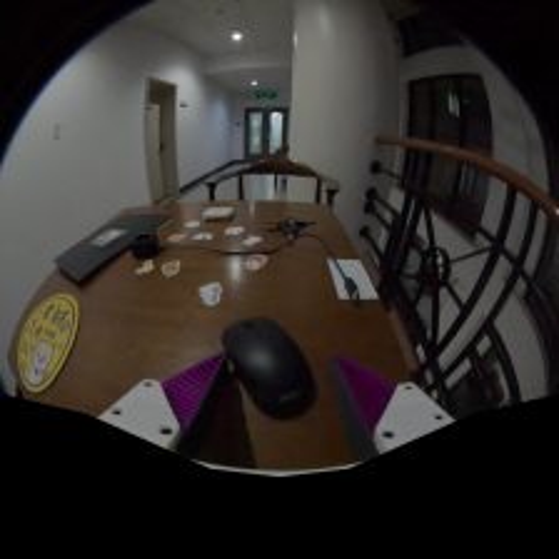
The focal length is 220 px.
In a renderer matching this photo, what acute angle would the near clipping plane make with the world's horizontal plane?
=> Roughly 54°
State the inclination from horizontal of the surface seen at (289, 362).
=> Roughly 21°
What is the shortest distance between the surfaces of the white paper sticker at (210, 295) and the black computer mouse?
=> Roughly 8.2 cm
